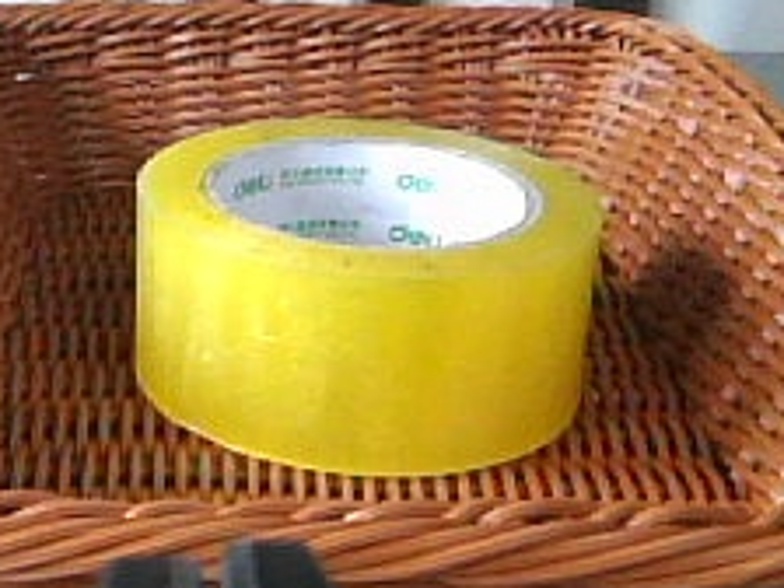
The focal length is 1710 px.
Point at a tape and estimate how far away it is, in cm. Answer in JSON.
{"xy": [362, 285], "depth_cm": 35.8}
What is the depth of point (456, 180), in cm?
43.0
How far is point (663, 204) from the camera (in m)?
0.49
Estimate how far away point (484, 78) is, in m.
0.56
